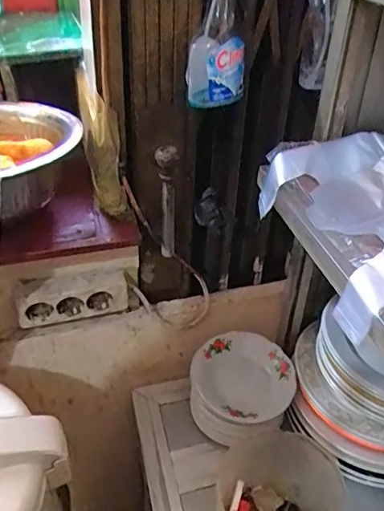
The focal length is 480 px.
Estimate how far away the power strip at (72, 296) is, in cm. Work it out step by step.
Opposite edges: (16, 307), (127, 286)
True size ~ 16.4 cm
Apparent size = sqrt((127 - 16)**2 + (307 - 286)**2) = 113 px
Depth = focal length * true size / apparent size = 480 * 16.4 / 113 = 69.7 cm
